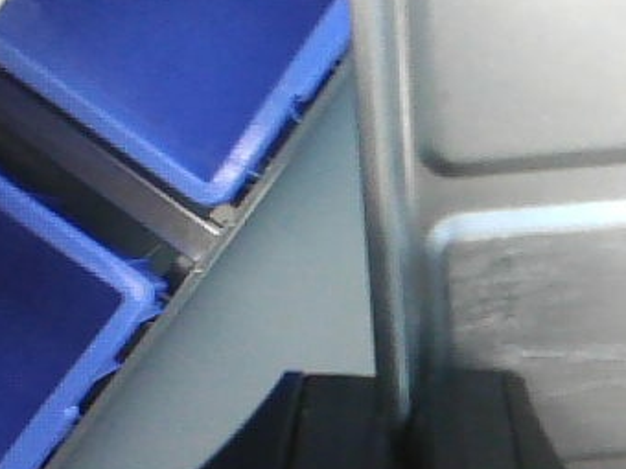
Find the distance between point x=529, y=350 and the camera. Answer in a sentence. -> It's about 11.6 cm away.
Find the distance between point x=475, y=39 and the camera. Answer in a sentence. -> It's about 10.8 cm away.
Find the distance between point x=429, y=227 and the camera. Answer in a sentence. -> It's about 11.2 cm away.
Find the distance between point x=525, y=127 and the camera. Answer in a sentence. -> It's about 11.0 cm away.
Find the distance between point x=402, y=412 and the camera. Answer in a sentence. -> It's about 10.4 cm away.
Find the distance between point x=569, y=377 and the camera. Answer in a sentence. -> It's about 12.0 cm away.
